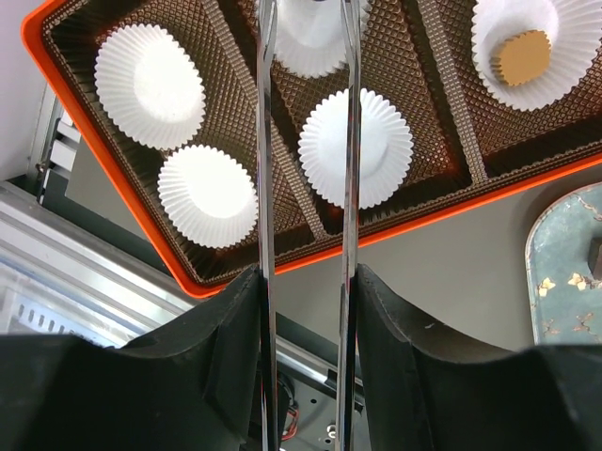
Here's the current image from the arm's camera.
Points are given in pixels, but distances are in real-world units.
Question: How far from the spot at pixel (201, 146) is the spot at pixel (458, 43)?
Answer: around 17.1 centimeters

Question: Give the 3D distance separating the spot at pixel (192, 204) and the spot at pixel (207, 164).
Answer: around 3.7 centimeters

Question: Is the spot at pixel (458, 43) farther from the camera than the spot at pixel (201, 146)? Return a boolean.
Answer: false

